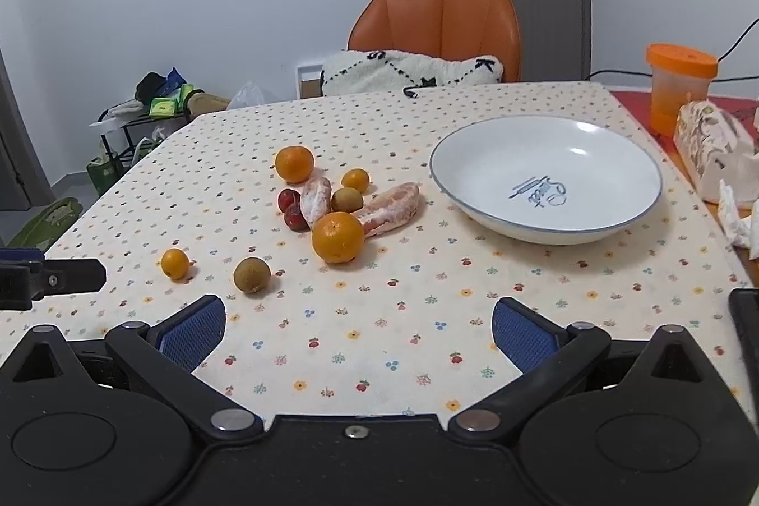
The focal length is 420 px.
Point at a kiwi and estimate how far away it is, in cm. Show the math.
Position in the image: (253, 272)
Edges: (233, 275), (271, 275)
Apparent span = 271 - 233 = 38 px
True span: about 2.8 cm
Depth = focal length * true span / apparent span = 420 * 2.8 / 38 = 30.9 cm
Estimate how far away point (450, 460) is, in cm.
4.9
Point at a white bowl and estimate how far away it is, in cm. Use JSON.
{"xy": [539, 179], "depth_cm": 36.7}
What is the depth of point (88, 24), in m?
1.847
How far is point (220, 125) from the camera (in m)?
0.661
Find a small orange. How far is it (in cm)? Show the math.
Position in the image: (293, 161)
Edges: (274, 164), (314, 164)
Apparent span = 314 - 274 = 40 px
True span: about 4.1 cm
Depth = focal length * true span / apparent span = 420 * 4.1 / 40 = 43.0 cm
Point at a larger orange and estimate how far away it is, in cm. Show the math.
Position in the image: (337, 237)
Edges: (311, 237), (364, 237)
Apparent span = 364 - 311 = 53 px
True span: about 3.9 cm
Depth = focal length * true span / apparent span = 420 * 3.9 / 53 = 30.9 cm
